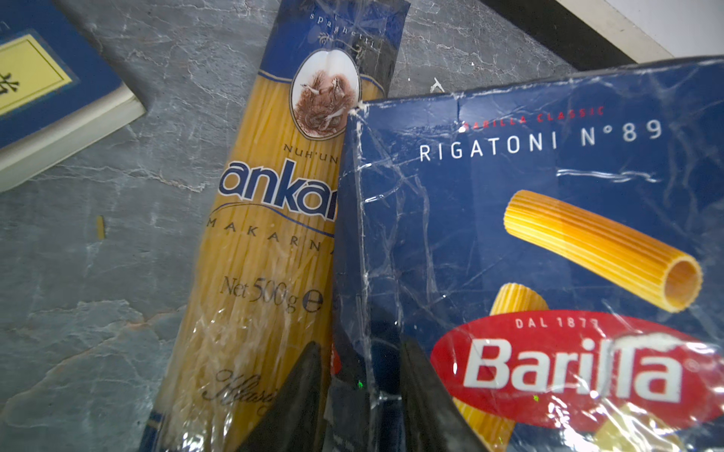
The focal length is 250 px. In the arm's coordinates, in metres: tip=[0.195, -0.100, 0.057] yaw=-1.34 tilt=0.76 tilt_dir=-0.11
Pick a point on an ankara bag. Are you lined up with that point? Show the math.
Ankara bag: at (266, 242)
Spot straight below the gripper: (359, 361)
Error right in the picture ≈ -0.036 m
Error up in the picture ≈ 0.043 m
Picture right, in the arm's axes = (cos(yaw), sin(yaw)) = (cos(-1.34), sin(-1.34)) = (0.229, -0.973)
Picture up, in the arm's axes = (-sin(yaw), cos(yaw)) = (0.973, 0.229)
Move = error right * picture right + error up * picture up = -0.036 * (0.229, -0.973) + 0.043 * (0.973, 0.229) = (0.034, 0.045) m
Goal = tip + move = (0.195, -0.100) + (0.034, 0.045) = (0.229, -0.055) m
Length of the move = sqrt(0.034^2 + 0.045^2) = 0.056 m
Lined up (within 0.02 m)? 0.056 >= 0.02, so no
